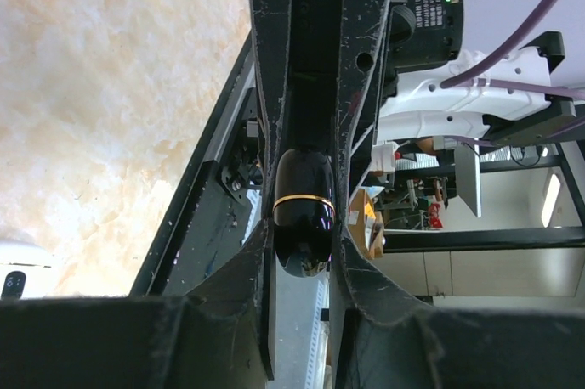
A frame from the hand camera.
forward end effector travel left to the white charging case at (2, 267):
2.1cm
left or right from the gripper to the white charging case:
left
